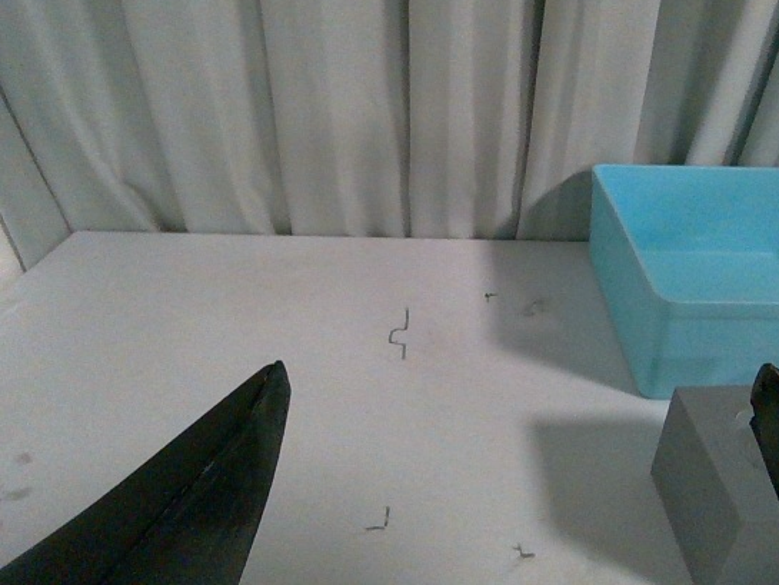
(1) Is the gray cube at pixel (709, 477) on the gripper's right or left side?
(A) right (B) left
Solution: A
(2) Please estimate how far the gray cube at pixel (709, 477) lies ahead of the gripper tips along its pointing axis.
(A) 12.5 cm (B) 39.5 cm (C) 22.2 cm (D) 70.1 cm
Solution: A
